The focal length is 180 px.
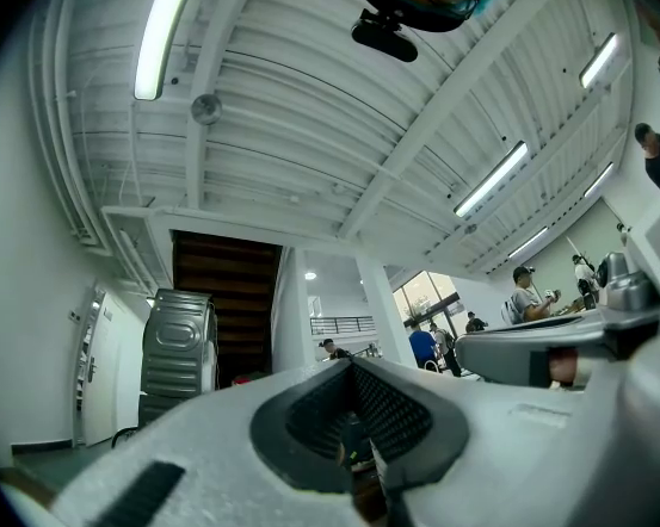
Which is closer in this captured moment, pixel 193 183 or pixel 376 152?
pixel 193 183

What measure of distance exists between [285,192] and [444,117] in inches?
62.12

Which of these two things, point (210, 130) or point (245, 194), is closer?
point (210, 130)

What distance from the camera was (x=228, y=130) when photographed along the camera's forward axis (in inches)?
45.65

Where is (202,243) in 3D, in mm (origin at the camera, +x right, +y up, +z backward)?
(-1407, 228, -1787)

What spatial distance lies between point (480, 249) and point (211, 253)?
192.01 inches

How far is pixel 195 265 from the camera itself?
1846 mm

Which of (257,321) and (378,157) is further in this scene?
(257,321)

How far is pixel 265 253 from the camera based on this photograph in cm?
210.0

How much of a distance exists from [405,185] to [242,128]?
5.448 feet

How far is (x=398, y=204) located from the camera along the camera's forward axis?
2040 millimetres

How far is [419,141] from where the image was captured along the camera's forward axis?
49.46 inches

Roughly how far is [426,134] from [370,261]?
146.1cm

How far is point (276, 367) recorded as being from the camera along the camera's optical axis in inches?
92.90

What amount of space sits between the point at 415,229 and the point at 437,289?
4.832 meters

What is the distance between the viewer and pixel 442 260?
3294mm

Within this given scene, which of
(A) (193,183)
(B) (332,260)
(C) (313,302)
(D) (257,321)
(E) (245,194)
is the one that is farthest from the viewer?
(C) (313,302)

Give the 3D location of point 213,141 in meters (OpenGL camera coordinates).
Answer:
(-0.957, 0.995, -1.191)

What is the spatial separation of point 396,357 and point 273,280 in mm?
1697

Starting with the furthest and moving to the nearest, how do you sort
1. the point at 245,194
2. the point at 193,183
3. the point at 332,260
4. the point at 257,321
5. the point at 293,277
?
the point at 332,260, the point at 257,321, the point at 293,277, the point at 245,194, the point at 193,183

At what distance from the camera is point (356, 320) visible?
7.177m

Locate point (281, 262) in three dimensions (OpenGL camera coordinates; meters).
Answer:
(-0.684, 0.011, -2.492)

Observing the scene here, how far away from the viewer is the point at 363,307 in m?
7.979
